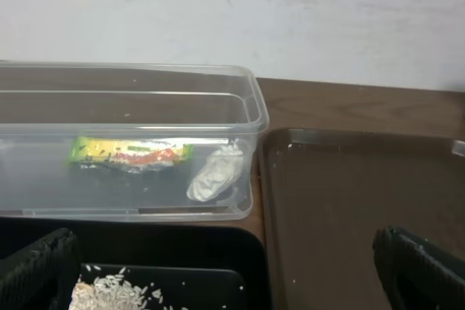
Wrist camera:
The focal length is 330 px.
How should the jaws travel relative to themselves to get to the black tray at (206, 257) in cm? Move 1.5 centimetres to the left, 13.8 centimetres down and 12.1 centimetres forward.
